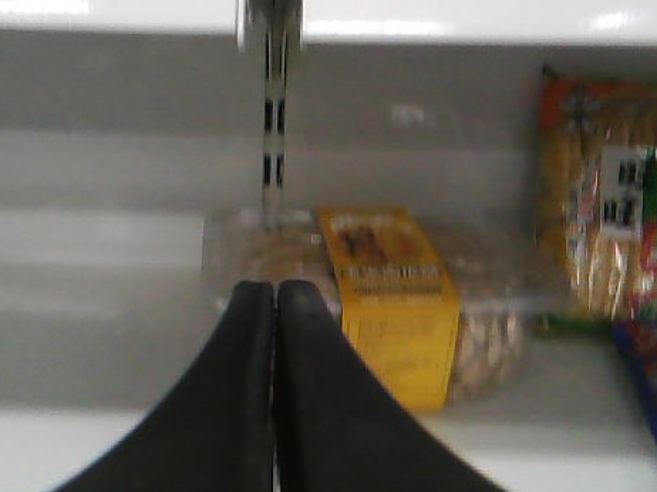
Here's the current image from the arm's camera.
Is the yellow-labelled pack at pixel (391, 306) less than 400 millimetres from the gripper's fingertips? Reply YES or NO.
YES

